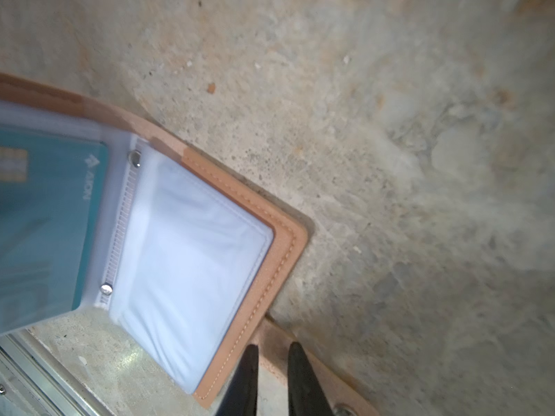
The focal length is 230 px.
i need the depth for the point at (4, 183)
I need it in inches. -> 3.0
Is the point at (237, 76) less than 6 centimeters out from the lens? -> nope
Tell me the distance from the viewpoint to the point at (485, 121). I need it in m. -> 0.064
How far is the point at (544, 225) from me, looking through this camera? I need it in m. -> 0.063
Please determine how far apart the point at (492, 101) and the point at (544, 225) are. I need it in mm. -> 33
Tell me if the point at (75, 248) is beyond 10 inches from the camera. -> nope
